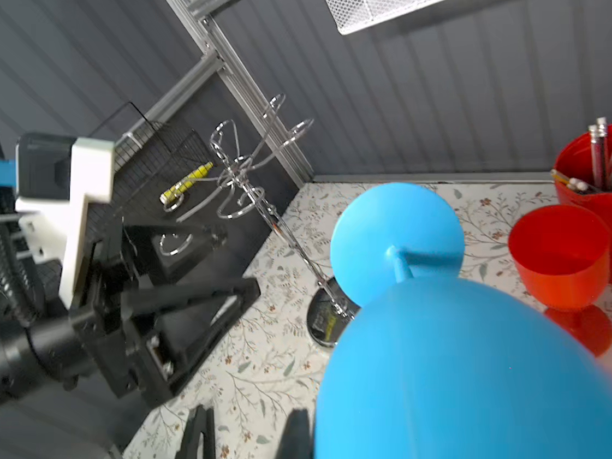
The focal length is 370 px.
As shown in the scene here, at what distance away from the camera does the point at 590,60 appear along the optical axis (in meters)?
0.466

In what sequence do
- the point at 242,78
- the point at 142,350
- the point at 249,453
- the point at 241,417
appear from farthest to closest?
the point at 242,78
the point at 241,417
the point at 249,453
the point at 142,350

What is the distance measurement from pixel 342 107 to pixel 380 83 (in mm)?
121

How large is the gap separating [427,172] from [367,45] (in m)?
0.290

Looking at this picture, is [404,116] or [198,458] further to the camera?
[404,116]

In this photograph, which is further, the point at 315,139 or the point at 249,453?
the point at 315,139

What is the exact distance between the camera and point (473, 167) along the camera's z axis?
2.332 ft

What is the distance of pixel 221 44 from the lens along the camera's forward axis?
822 mm

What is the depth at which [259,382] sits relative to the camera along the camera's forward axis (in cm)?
66.4

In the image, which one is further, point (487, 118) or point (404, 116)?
point (404, 116)

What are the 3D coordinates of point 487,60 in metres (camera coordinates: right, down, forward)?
(0.273, -0.238, 0.540)

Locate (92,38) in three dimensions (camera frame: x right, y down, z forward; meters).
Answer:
(-0.394, -0.332, 0.680)

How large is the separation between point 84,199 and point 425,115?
615mm

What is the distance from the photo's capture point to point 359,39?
63.4 cm

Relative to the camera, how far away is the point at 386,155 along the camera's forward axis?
824 mm

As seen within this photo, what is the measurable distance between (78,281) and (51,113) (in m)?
0.565

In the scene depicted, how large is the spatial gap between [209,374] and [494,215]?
1.985 ft

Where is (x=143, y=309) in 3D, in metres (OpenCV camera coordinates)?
(-0.085, 0.039, 0.197)

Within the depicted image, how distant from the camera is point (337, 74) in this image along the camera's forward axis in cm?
72.5

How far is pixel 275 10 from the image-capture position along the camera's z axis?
685mm

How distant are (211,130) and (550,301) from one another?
0.738 meters

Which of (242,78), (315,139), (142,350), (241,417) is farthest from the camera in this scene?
(315,139)

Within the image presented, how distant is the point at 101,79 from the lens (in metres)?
0.697
